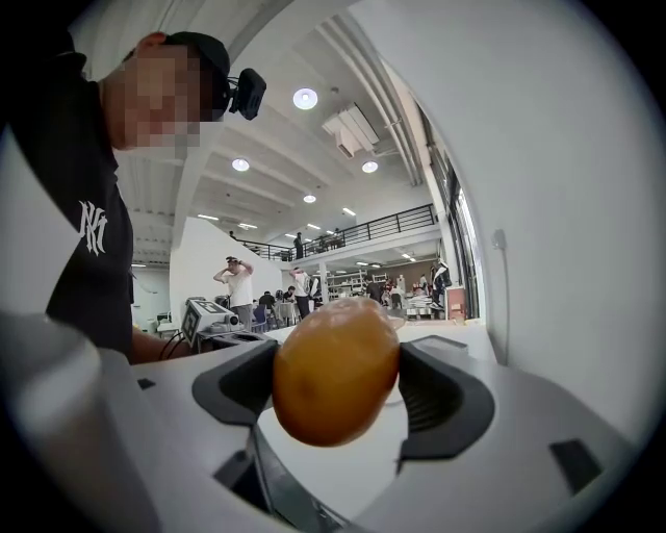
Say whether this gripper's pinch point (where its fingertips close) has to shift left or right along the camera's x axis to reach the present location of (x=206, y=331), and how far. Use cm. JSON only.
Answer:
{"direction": "left", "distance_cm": 20.9}

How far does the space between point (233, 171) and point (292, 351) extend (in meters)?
6.165

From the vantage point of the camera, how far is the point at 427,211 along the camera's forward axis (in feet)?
16.127

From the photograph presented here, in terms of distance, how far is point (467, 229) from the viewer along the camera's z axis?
2088 millimetres

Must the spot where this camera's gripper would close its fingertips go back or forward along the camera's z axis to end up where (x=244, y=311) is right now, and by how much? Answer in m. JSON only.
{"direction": "forward", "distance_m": 2.243}

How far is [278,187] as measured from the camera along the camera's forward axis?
5.482 meters

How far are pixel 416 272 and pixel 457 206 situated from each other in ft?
13.778

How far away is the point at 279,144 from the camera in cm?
371.5

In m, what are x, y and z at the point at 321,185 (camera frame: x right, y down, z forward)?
(-0.584, -3.230, 5.883)

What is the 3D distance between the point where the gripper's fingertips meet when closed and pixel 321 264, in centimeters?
672.3

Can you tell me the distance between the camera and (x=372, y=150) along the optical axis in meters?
4.172

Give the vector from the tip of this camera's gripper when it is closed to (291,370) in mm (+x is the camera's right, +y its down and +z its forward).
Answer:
(-14, -3, -40)

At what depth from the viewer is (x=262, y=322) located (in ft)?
10.586

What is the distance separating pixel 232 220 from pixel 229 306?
5.477 metres

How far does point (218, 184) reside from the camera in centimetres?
436.2

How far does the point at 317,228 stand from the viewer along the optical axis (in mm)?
6827

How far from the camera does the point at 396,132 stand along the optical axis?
10.137 ft

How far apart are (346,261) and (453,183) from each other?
16.783 ft

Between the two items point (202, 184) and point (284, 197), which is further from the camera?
point (284, 197)

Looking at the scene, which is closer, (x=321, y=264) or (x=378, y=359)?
(x=378, y=359)

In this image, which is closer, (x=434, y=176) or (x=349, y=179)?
(x=434, y=176)

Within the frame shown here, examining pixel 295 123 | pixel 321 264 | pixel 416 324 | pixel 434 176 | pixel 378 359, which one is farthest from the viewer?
pixel 321 264

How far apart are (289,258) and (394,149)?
6.052 meters

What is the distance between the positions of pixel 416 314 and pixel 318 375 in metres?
4.387

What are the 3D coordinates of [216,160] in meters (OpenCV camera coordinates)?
(-3.627, -3.229, 3.589)

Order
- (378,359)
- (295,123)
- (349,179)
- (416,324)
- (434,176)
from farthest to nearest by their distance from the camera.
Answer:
(349,179) > (434,176) > (295,123) > (416,324) > (378,359)

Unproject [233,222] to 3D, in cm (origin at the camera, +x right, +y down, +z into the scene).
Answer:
(-463.1, -200.3, 627.8)
